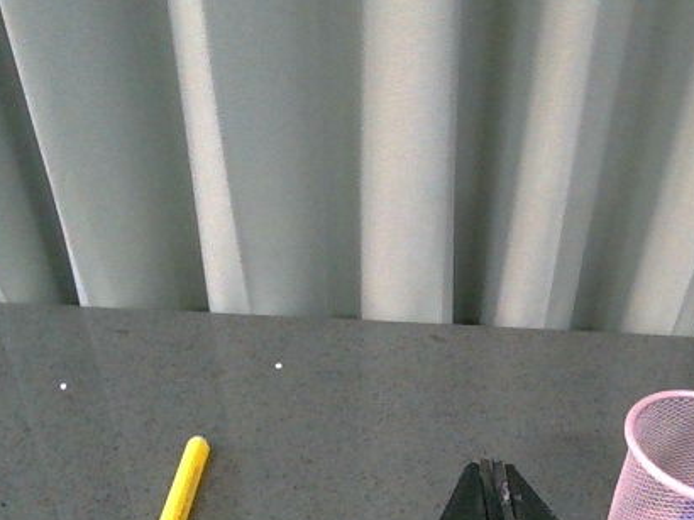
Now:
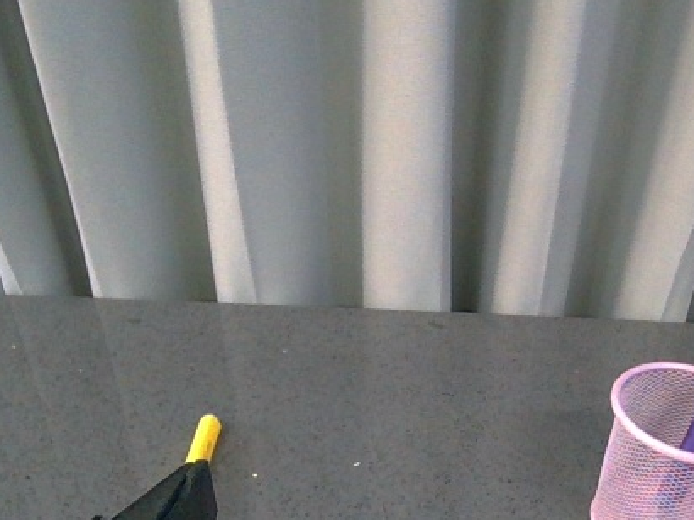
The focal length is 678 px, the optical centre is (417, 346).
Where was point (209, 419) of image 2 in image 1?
[197, 441]
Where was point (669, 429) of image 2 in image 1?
[684, 460]
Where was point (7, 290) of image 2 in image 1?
out of view
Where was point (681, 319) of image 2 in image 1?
[692, 333]
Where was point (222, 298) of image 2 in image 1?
[214, 307]
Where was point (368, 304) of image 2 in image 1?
[366, 314]
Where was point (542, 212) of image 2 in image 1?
[549, 222]
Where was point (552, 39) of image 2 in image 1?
[562, 41]
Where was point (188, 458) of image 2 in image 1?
[174, 485]
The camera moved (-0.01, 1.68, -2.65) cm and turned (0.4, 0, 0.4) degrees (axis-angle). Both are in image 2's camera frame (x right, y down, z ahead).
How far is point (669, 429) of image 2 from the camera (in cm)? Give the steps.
In image 1: (684, 460)
Lens distortion: small
Without the rotation = (684, 460) rotated by (-0.4, 0, -0.4) degrees = (685, 463)
Disparity in y = 463 − 429 = 34 px
Pixels from centre = 463 − 346 = 117 px
Depth = (focal length × move down − pixels from centre × move ahead) / disparity = (678 × 1.68 − 117 × (-2.65)) / 34 = (1139.04 − (-310.05)) / 34 = 1449.09 / 34 = 42.6 cm
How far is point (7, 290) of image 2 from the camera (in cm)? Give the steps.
In image 1: out of view, so can't triangulate
Estimated depth ≈ 66.0 cm
